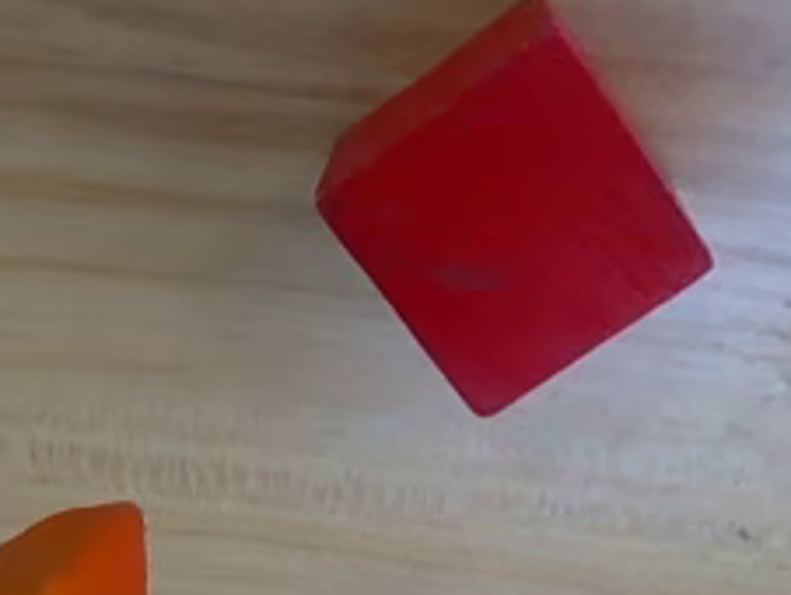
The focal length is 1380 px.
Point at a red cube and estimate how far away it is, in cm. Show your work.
Pixel: (516, 208)
Edge pixels: (380, 293), (631, 126)
Apparent span = √((631 - 380)² + (293 - 126)²) = 301 px
Physical span ≈ 4.0 cm
Distance from the camera = focal length × physical span / apparent span = 1380 × 4.0 / 301 = 18.3 cm
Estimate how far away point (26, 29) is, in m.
0.213
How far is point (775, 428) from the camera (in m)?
0.241
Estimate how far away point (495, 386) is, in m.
0.194
